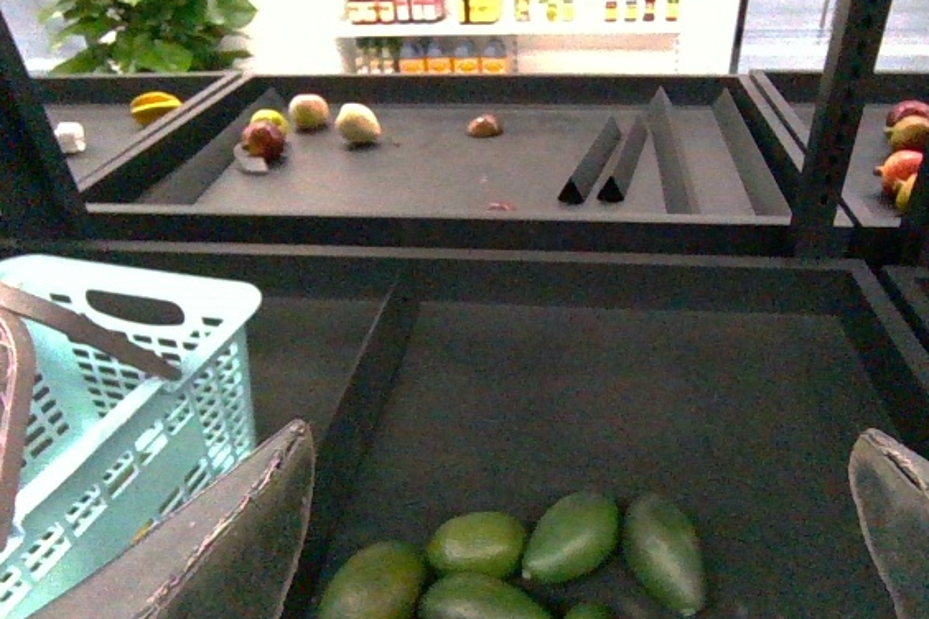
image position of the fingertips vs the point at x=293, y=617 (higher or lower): Higher
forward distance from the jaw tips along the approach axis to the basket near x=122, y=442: 239 mm
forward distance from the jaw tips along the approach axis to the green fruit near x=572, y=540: 275 mm
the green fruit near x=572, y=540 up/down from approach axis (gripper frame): Down 349 mm
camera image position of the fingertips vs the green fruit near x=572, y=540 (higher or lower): Higher
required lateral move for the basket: Left
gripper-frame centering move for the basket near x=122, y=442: Left 268 mm and down 216 mm
